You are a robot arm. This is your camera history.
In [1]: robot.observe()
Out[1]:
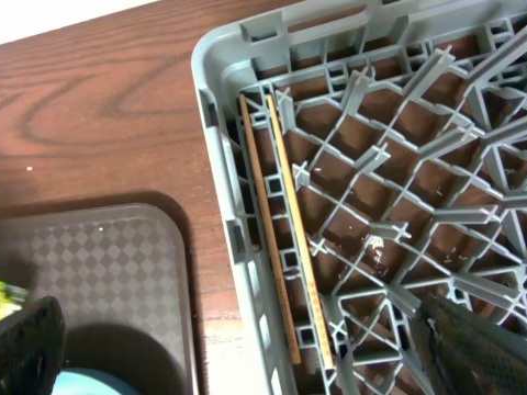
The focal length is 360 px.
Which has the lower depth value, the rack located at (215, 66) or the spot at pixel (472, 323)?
the spot at pixel (472, 323)

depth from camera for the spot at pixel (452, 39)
roughly 319 millimetres

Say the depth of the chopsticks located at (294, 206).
roughly 310 millimetres

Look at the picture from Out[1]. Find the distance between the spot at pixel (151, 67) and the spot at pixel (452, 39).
roughly 281 millimetres

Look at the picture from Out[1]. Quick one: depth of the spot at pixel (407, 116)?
roughly 321 millimetres

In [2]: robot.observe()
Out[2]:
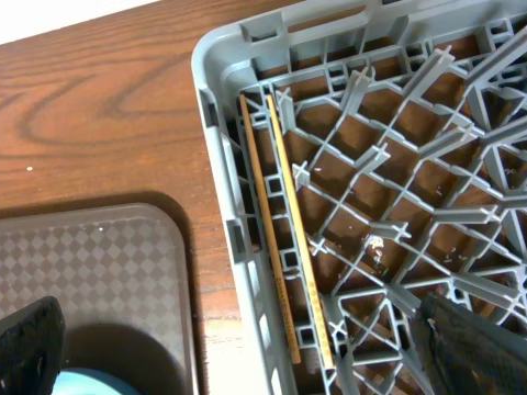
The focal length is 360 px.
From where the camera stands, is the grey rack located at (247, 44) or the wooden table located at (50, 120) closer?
the grey rack

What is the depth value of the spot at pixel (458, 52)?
roughly 323 millimetres

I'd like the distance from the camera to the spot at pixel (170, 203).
roughly 347 millimetres

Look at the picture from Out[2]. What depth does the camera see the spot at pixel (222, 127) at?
roughly 260 millimetres

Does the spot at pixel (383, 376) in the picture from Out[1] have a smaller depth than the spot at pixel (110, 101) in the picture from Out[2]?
yes

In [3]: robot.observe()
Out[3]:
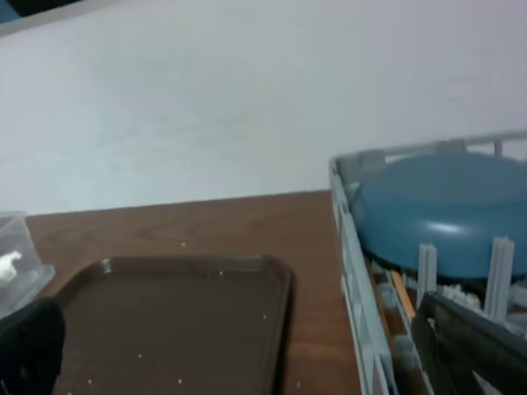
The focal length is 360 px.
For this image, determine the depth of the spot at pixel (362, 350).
roughly 250 millimetres

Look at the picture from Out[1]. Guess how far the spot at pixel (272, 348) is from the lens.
roughly 259 millimetres

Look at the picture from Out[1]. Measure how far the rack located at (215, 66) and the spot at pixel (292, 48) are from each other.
roughly 67 millimetres

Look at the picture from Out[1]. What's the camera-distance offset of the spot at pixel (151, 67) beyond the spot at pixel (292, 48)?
roughly 68 millimetres

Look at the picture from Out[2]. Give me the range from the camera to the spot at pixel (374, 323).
roughly 302 millimetres

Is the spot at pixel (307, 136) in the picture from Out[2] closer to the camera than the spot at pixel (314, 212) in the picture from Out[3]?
yes

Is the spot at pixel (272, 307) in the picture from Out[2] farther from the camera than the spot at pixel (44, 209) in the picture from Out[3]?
no

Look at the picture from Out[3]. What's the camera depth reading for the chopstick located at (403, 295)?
roughly 341 millimetres

